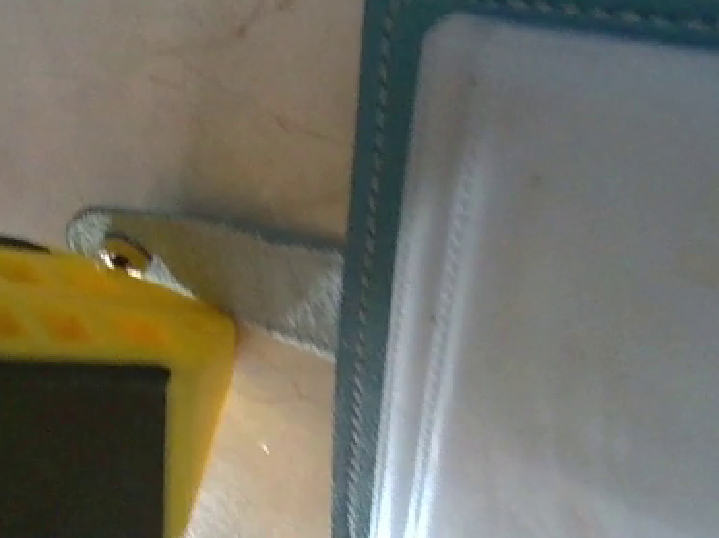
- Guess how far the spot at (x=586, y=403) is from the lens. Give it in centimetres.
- The depth is 9.7 cm.
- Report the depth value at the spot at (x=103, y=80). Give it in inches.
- Somewhere near 5.2 in.
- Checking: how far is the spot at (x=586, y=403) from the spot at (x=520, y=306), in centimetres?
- Around 1.5 cm, point to point.
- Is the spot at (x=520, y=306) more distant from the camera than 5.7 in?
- Nope
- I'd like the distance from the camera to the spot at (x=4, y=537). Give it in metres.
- 0.090 m from the camera.
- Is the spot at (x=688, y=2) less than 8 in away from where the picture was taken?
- Yep
